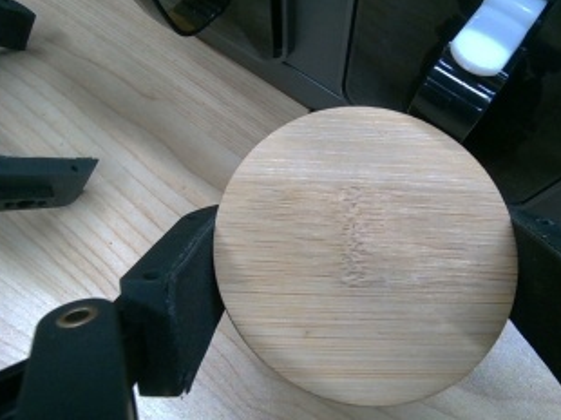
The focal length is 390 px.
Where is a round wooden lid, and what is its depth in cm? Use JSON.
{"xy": [366, 254], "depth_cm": 8.3}
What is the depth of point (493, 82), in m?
0.088
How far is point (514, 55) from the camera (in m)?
0.088
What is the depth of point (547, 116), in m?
0.106
